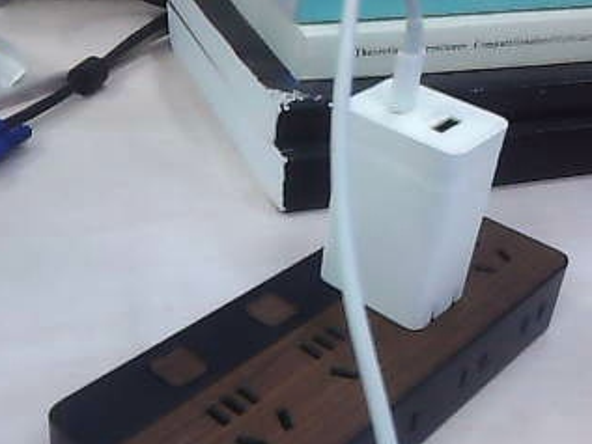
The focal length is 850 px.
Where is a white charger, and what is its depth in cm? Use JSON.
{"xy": [421, 165], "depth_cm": 25.1}
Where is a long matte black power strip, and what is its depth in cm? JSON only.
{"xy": [230, 435], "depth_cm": 23.7}
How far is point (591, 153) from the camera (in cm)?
42.7
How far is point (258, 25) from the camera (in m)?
0.43
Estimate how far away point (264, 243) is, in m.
0.37
